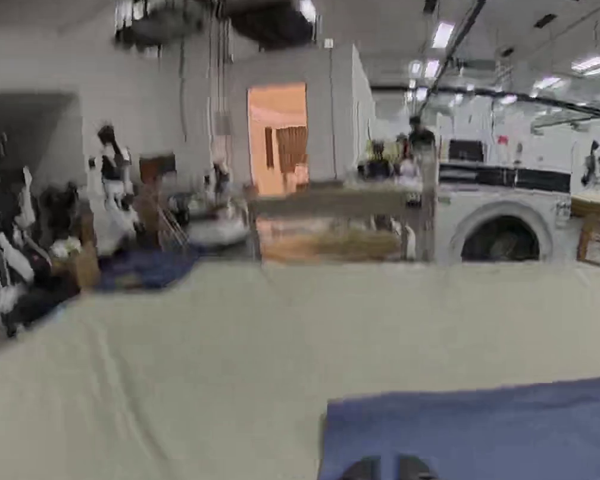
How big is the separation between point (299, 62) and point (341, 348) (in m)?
6.385

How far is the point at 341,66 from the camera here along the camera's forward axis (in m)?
5.761

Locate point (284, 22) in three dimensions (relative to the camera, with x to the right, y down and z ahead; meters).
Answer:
(-0.421, -3.442, 4.809)

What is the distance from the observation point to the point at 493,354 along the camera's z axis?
0.407 meters

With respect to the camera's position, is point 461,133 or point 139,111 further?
point 461,133

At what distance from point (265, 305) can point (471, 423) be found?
0.475m

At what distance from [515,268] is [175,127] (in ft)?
20.255

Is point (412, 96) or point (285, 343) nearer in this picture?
point (285, 343)

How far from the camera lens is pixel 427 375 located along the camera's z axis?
1.271 ft

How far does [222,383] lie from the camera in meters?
0.424

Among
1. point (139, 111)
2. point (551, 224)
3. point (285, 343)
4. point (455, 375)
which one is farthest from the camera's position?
point (139, 111)

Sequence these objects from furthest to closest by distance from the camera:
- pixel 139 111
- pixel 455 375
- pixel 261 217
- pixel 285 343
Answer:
pixel 139 111 > pixel 261 217 > pixel 285 343 > pixel 455 375

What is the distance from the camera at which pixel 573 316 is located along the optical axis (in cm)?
47.2

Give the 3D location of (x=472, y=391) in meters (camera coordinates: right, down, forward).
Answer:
(0.191, 0.168, 0.318)

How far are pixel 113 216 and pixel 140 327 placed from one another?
127.57 inches

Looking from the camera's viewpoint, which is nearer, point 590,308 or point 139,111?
point 590,308

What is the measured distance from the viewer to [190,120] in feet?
18.943

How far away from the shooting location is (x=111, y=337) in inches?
23.38

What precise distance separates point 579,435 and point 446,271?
0.595 meters

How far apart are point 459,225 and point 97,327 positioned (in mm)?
1232

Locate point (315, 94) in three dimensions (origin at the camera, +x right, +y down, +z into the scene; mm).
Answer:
(169, -2651, 5945)

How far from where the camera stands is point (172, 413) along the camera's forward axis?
0.368 metres

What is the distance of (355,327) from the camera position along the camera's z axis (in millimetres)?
549
